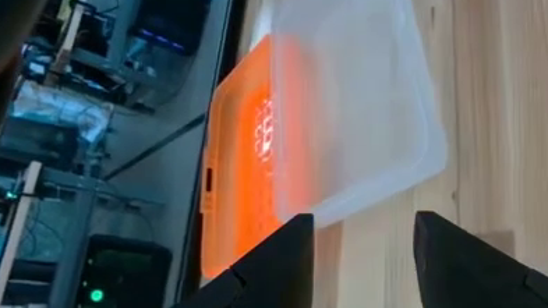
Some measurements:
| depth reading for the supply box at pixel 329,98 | 38 cm. |
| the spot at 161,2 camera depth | 360 cm. |
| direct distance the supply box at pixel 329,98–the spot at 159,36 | 340 cm. |
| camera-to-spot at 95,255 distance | 274 cm. |
